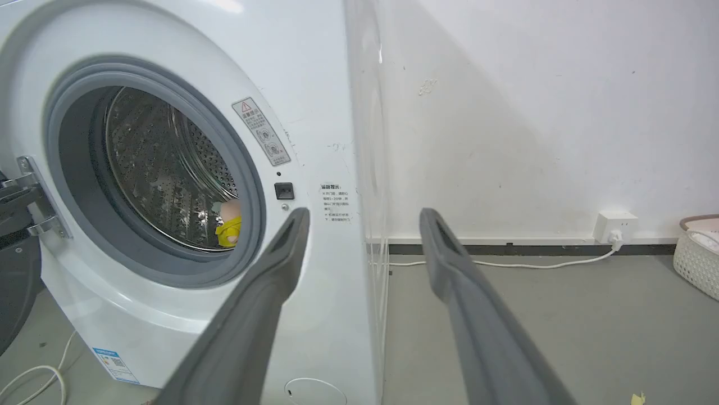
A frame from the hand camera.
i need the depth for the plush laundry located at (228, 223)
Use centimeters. Around 59 cm
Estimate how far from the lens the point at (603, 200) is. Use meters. Around 0.79 m
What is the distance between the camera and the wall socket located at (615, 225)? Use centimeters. Around 79 cm
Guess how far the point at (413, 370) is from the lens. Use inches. Around 24 in
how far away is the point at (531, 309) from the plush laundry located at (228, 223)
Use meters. Around 0.78 m
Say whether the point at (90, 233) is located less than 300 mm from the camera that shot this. No
